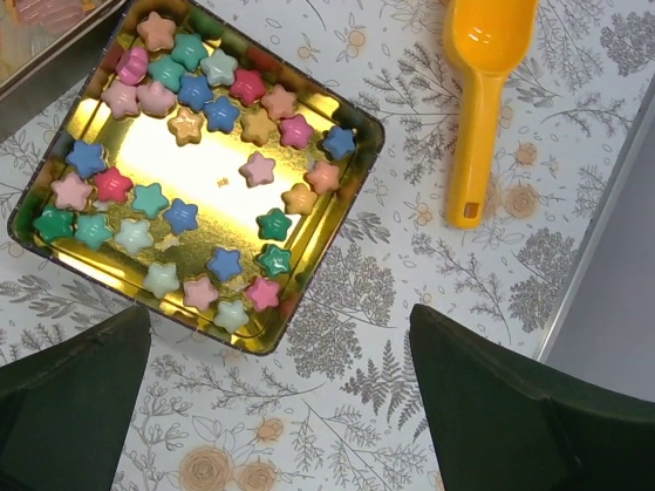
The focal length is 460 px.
### Determine the physical width of the tray at 198,175.
approximately 6.8 in

### dist the tray at 198,175 to the smooth orange scoop at 492,5?
approximately 9.6 in

